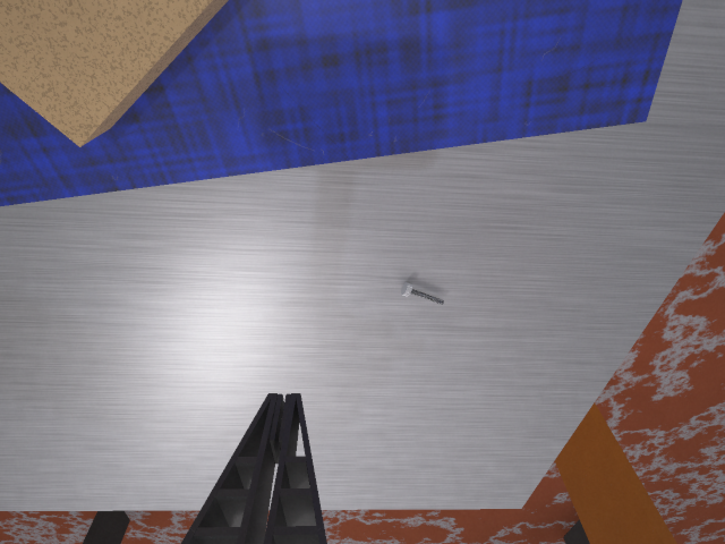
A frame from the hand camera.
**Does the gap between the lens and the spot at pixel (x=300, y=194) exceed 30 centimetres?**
No.

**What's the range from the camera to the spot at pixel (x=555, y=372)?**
Approximately 26.2 centimetres.

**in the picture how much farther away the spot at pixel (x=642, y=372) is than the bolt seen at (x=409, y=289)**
Approximately 127.9 centimetres.

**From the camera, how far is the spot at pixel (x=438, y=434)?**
Approximately 30.3 centimetres.

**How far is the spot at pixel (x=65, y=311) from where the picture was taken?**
Approximately 21.7 centimetres.

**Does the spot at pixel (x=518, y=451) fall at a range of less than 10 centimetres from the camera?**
No.

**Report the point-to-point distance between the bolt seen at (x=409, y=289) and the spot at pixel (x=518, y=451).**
Approximately 20.6 centimetres.

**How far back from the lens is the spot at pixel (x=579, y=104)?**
Approximately 16.0 centimetres.

